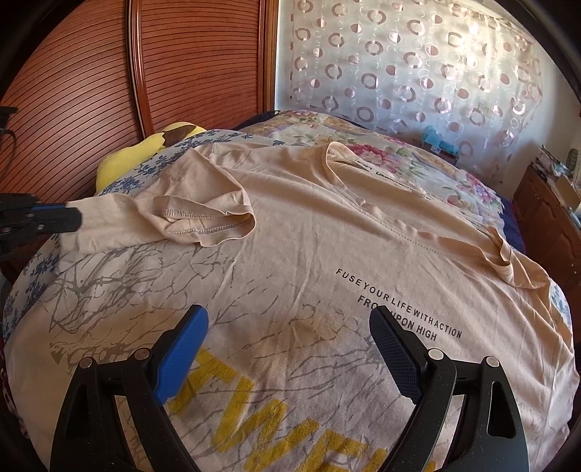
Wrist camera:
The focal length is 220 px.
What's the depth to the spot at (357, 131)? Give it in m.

1.047 meters

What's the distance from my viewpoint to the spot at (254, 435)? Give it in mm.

82 millimeters

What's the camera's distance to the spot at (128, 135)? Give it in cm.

56.5 centimeters

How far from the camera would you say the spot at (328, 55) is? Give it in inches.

52.6 inches

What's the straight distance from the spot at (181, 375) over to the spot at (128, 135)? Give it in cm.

83.4 centimeters

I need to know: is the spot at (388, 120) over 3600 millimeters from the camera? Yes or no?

No

